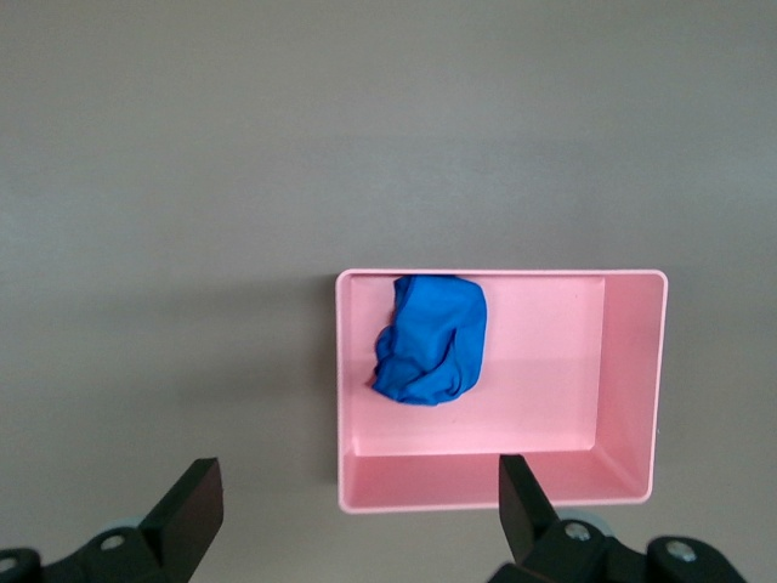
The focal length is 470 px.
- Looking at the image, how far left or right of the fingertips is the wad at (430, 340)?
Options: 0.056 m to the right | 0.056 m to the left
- 0.056 m to the right
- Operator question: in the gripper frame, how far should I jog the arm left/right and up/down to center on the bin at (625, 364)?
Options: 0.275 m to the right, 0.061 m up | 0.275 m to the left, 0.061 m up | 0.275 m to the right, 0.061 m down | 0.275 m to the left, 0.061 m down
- 0.275 m to the right, 0.061 m down
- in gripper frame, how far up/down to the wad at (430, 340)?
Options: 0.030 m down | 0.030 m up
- 0.030 m down
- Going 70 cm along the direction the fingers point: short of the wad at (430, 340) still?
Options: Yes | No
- No
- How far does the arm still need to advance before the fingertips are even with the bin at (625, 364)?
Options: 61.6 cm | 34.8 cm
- 34.8 cm
